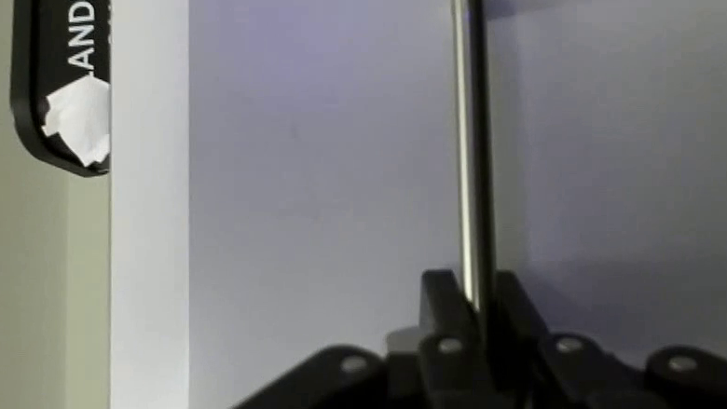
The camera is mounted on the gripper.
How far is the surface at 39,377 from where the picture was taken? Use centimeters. 89 cm.
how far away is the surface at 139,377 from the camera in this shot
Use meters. 0.23 m.
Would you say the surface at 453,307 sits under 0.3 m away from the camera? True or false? True.
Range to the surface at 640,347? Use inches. 7 in.
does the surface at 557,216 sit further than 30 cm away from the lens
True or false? False.
